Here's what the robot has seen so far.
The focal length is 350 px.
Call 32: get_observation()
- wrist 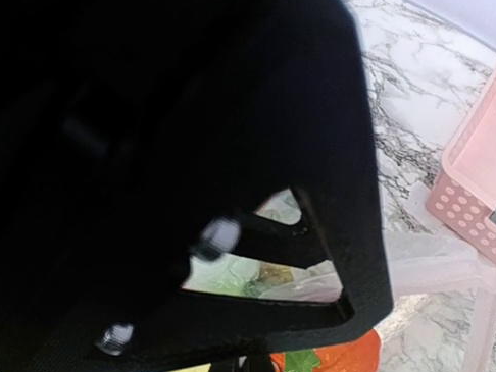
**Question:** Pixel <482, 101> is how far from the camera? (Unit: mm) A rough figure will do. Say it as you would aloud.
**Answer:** three hundred thirteen millimetres

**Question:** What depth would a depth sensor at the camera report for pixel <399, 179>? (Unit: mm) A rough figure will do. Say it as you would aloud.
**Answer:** three hundred fifty-seven millimetres

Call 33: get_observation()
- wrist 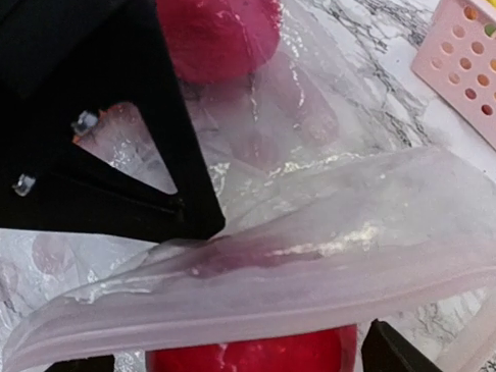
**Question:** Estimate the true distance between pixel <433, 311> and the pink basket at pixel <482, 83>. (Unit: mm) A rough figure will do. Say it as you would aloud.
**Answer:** one hundred thirty-six millimetres

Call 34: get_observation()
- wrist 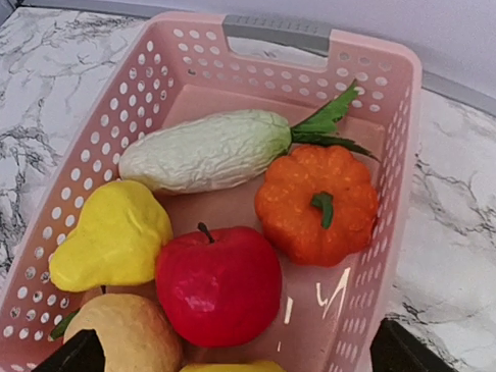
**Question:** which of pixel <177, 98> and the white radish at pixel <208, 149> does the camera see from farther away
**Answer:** pixel <177, 98>

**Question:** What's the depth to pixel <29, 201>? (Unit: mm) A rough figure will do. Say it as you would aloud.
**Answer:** three hundred two millimetres

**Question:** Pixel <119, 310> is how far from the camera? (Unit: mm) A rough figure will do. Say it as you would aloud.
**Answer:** one hundred eighty-six millimetres

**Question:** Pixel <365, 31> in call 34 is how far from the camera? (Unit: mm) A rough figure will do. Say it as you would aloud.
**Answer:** three hundred six millimetres

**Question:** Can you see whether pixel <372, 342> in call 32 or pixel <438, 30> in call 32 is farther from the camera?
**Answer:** pixel <438, 30> in call 32

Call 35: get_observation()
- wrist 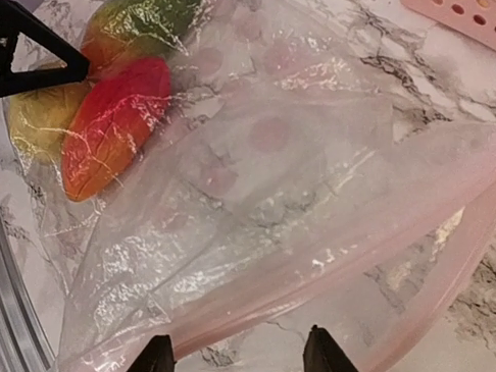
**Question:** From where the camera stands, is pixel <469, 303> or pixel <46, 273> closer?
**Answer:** pixel <469, 303>

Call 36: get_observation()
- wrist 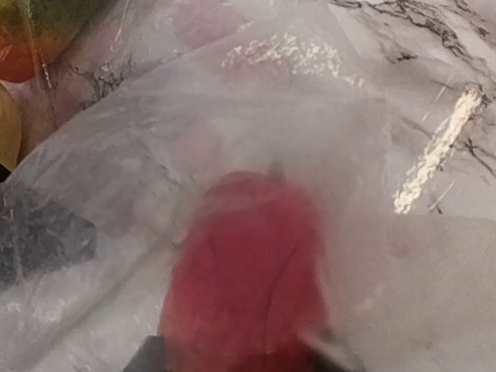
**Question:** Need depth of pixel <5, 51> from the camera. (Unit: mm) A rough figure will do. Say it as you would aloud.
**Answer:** one hundred fifty-four millimetres

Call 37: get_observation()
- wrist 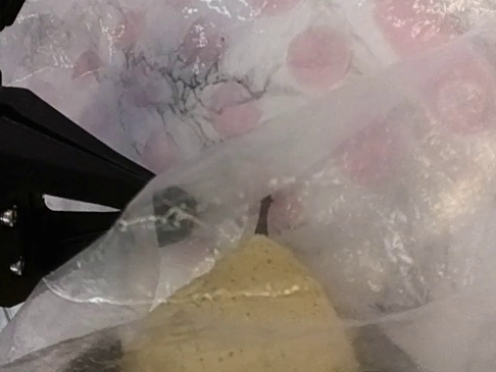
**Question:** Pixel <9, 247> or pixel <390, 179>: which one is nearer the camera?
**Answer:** pixel <9, 247>

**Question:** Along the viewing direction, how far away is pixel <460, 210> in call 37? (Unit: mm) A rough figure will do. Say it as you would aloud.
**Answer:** one hundred four millimetres

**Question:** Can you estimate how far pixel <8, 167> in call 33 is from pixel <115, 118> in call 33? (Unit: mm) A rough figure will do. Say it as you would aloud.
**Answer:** one hundred forty millimetres

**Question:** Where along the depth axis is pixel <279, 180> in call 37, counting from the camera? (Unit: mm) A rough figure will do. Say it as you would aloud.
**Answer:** one hundred thirty-three millimetres

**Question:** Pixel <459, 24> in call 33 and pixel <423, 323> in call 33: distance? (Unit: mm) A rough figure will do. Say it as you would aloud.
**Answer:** one hundred sixty-four millimetres

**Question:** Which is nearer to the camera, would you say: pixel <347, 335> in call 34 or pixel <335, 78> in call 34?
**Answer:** pixel <347, 335> in call 34

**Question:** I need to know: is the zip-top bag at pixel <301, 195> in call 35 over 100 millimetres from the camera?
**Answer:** yes

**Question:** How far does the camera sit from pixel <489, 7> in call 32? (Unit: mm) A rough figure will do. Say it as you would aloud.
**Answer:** four hundred forty-two millimetres

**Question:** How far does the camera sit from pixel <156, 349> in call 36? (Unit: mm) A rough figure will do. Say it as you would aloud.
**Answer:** eighty-two millimetres

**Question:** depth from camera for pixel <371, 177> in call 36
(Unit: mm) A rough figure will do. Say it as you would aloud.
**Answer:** one hundred twenty-two millimetres

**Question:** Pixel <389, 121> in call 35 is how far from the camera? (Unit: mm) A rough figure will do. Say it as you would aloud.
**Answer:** one hundred ninety millimetres

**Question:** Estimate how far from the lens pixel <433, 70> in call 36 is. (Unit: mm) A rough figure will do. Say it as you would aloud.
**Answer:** one hundred sixteen millimetres

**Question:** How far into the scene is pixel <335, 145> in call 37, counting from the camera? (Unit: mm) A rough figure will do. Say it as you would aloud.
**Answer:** one hundred twenty-five millimetres

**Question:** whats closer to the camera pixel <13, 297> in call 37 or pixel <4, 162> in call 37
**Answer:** pixel <4, 162> in call 37

